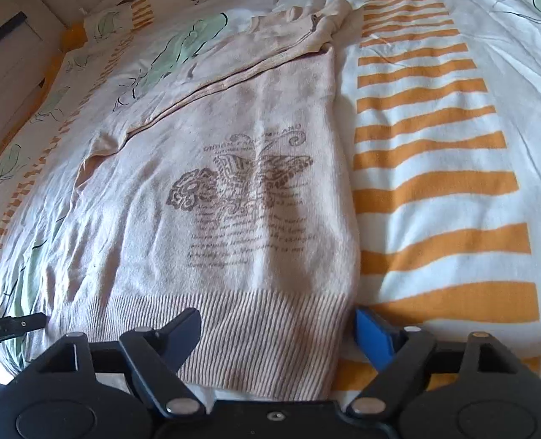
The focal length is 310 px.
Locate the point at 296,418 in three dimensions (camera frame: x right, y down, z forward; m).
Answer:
(0.005, 0.038, 0.052)

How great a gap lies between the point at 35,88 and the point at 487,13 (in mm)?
1526

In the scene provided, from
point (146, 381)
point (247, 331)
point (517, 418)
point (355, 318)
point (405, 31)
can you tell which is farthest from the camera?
point (405, 31)

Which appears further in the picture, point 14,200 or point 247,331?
point 14,200

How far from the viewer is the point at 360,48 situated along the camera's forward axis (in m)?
0.26

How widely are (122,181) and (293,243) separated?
0.23 metres

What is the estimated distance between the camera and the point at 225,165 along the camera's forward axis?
9.51 inches

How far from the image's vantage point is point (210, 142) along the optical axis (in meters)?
0.27

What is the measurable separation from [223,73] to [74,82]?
0.88 meters

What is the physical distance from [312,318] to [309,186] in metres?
0.08

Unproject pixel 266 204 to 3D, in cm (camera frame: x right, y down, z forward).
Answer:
(-0.3, -0.9, 19.3)

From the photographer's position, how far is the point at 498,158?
13.6 centimetres

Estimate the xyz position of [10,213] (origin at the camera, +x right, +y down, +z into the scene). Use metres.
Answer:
(-0.644, -0.029, 0.582)

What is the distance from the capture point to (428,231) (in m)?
0.14

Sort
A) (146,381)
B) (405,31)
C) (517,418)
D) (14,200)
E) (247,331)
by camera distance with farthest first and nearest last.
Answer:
(14,200) > (405,31) > (247,331) > (146,381) > (517,418)

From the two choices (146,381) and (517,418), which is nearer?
(517,418)

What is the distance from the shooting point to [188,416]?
0.05 metres

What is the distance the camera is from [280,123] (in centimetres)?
24.1

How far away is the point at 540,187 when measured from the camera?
0.12m

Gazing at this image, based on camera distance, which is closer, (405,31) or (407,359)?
(407,359)

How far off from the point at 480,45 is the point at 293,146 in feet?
0.60

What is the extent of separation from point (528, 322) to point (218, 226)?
7.28 inches

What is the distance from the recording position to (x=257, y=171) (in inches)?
8.52
